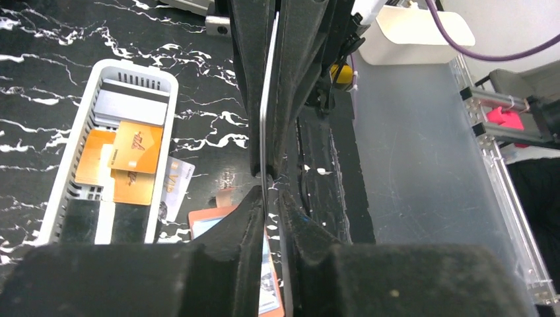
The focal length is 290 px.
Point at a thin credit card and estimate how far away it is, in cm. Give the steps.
Pixel: (179, 170)
Edge pixels: (165, 219), (182, 161)
Size in the image = √((182 − 165)² + (219 − 161)²) = 60 px
Real size ≈ 8.4 cm
Distance from the camera = focal length × real size / size in the image = 290 × 8.4 / 60 = 40.6 cm
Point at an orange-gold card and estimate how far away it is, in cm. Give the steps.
Pixel: (137, 144)
Edge pixels: (113, 144), (158, 151)
Size in the image = √((158 − 113)² + (151 − 144)²) = 46 px
Real size ≈ 5.4 cm
Distance from the camera = focal length × real size / size in the image = 290 × 5.4 / 46 = 34.0 cm
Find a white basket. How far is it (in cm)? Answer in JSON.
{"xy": [121, 70], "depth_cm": 38.8}
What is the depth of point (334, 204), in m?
0.483
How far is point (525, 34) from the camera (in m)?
1.947
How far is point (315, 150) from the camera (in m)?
0.509
